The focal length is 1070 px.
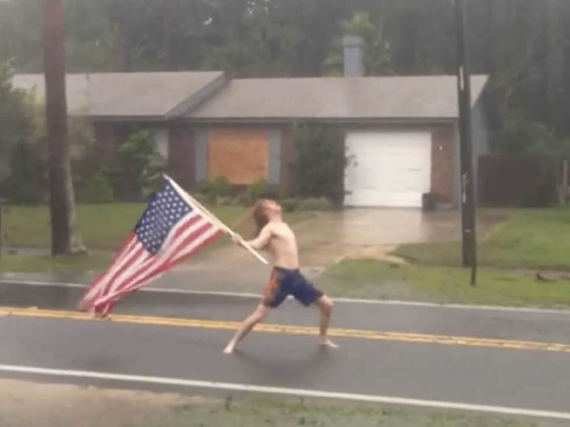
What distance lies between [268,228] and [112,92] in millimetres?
4656

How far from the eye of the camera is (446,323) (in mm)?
10270

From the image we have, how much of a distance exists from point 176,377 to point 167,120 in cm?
517

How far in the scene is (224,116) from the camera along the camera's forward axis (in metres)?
12.5

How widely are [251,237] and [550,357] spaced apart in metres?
3.49

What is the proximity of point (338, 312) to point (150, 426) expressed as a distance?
4892 mm

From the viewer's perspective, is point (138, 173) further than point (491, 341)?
Yes

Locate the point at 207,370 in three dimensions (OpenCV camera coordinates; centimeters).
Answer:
(-58, 117, 800)

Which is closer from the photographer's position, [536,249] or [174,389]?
[174,389]

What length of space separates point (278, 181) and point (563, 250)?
366 centimetres

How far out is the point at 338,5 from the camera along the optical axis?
431 inches

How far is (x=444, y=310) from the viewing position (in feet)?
36.6

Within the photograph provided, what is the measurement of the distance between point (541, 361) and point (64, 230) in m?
8.60

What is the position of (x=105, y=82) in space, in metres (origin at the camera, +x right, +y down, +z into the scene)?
(-2.03, -1.49, 12.19)

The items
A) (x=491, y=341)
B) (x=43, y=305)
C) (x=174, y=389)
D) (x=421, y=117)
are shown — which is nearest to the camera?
(x=174, y=389)

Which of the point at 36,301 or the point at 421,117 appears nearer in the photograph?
the point at 36,301

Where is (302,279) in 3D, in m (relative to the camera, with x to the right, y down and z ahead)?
(0.14, 0.52, 8.49)

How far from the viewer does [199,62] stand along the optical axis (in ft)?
35.0

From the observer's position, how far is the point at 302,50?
36.8 ft

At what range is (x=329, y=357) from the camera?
8538 mm

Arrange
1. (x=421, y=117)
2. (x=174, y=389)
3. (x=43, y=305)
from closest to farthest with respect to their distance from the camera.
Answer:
(x=174, y=389) → (x=43, y=305) → (x=421, y=117)

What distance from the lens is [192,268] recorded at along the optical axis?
552 inches

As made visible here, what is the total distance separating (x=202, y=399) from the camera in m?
7.00
